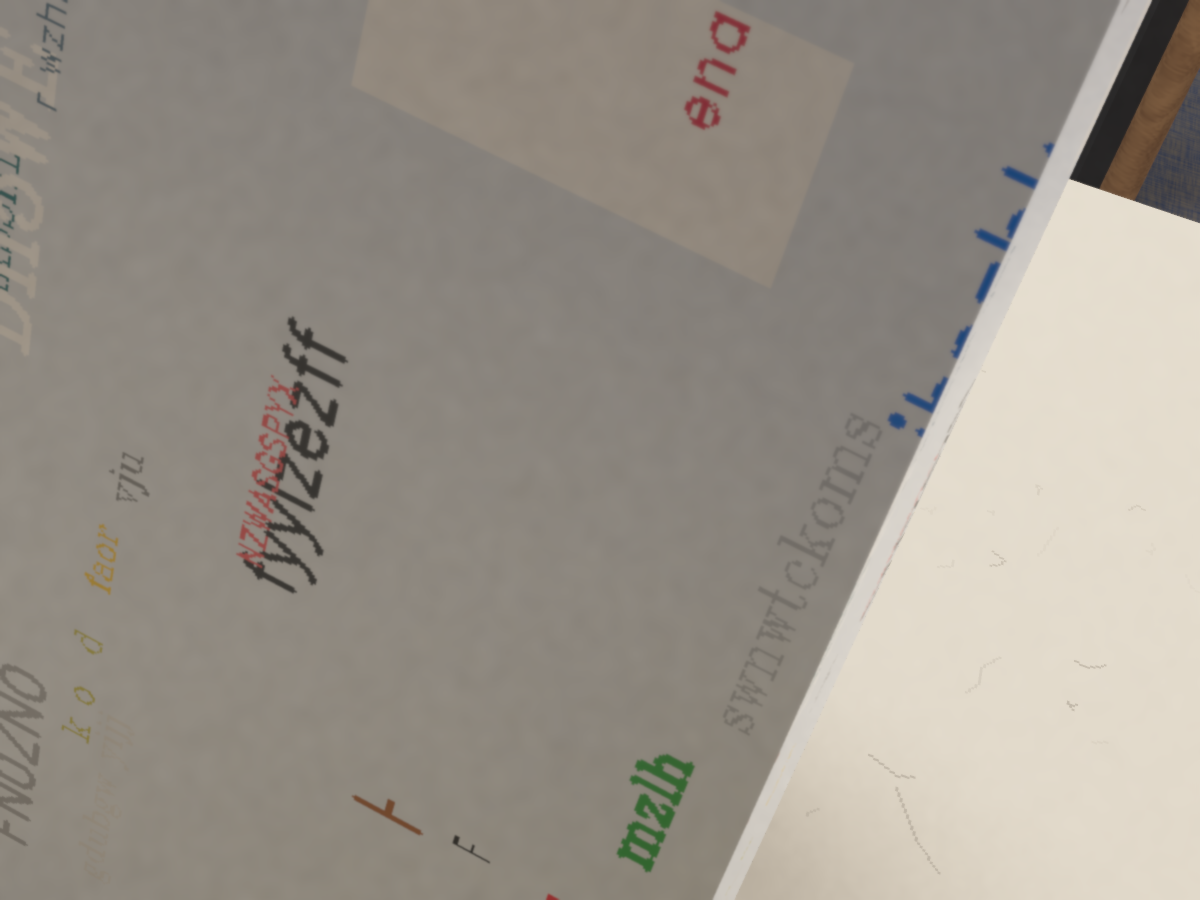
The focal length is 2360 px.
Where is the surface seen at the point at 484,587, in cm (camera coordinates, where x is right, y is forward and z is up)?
(-1.4, 28.9, -1.7)

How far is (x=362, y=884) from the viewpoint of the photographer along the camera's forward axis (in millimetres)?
333

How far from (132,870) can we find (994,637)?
0.21 m

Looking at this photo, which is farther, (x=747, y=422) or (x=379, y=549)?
(x=379, y=549)

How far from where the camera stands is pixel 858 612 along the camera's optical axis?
30.6cm

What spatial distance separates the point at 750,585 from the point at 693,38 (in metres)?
0.07

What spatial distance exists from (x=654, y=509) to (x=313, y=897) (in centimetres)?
10.2

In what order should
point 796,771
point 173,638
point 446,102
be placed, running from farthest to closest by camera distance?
point 796,771, point 173,638, point 446,102

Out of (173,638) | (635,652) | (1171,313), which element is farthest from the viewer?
(1171,313)

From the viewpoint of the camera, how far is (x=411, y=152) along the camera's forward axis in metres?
0.26

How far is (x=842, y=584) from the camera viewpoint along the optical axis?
26.4cm

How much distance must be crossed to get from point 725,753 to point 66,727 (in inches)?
4.22

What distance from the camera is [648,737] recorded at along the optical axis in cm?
29.1

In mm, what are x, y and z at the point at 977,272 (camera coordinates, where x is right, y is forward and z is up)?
(37, 234, 18)

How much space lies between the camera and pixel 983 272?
0.23 metres

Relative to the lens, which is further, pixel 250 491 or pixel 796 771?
pixel 796 771

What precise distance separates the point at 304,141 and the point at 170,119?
1.8cm

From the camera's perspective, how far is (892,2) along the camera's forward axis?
222 millimetres

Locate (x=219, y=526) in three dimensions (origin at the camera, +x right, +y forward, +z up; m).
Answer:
(-0.049, 0.303, -0.010)

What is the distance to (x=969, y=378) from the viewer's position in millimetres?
287

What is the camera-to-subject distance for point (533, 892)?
31.8 centimetres

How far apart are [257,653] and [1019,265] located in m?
0.11

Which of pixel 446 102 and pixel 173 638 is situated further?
pixel 173 638
